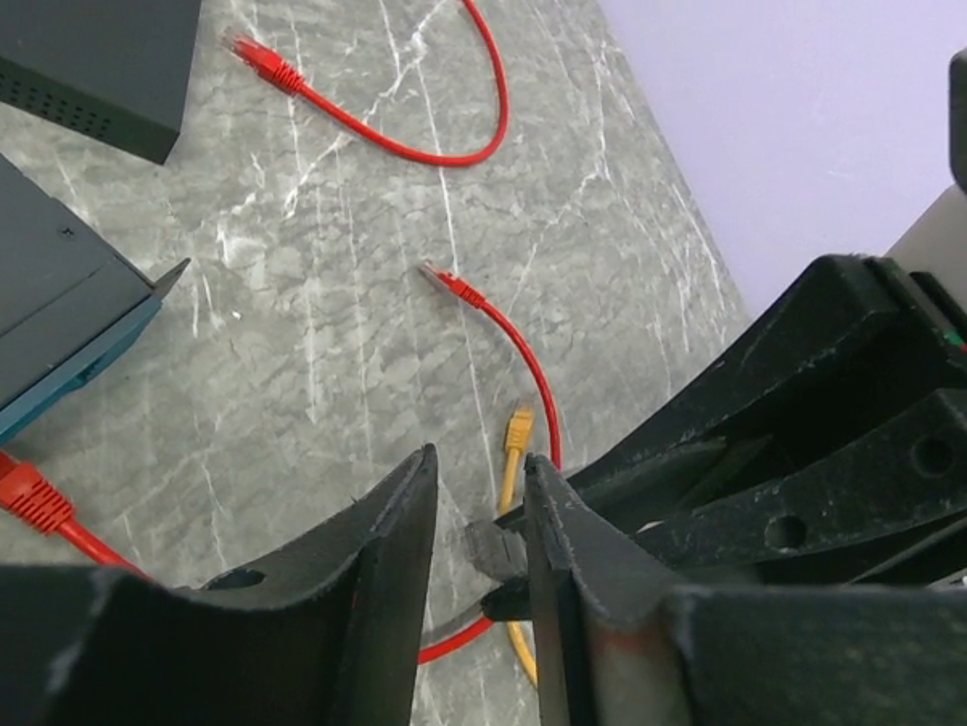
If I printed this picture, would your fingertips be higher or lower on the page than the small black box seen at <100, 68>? lower
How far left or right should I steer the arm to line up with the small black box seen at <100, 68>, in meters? 0.160 meters to the left
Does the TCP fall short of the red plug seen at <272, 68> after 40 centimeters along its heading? no
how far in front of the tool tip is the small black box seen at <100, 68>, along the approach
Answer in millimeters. about 177 millimeters
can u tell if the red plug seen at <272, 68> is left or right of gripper left
